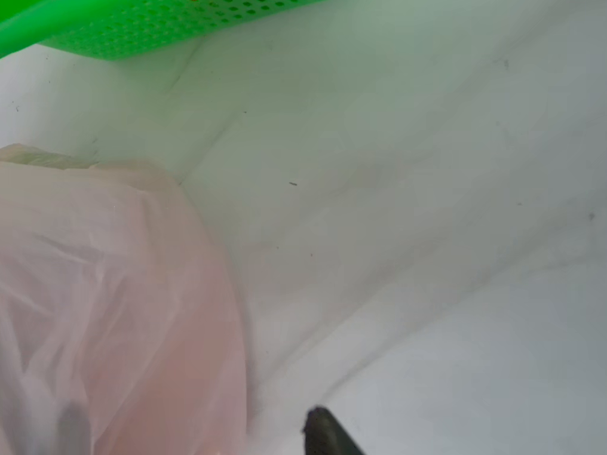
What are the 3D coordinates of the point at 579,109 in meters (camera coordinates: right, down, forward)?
(0.092, -0.040, 0.171)

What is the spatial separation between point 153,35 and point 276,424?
19.7cm

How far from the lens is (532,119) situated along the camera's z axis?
0.175 metres

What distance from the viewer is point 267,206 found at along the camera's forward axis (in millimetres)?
205

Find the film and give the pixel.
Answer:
(34, 267)

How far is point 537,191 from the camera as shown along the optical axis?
0.174 metres

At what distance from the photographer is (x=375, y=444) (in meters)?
0.184

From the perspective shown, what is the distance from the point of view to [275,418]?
0.646 feet

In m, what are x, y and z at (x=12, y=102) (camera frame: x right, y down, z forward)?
(-0.245, -0.100, 0.284)

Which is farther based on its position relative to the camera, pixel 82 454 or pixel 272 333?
pixel 272 333

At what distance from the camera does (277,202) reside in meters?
0.204

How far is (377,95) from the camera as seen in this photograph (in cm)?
19.3

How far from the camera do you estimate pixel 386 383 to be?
0.185m

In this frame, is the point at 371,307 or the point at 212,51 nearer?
the point at 371,307

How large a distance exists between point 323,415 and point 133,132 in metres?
0.206

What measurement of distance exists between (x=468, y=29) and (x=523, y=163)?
5.5 cm

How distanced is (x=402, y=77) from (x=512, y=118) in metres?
0.043

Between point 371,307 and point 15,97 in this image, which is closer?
point 371,307
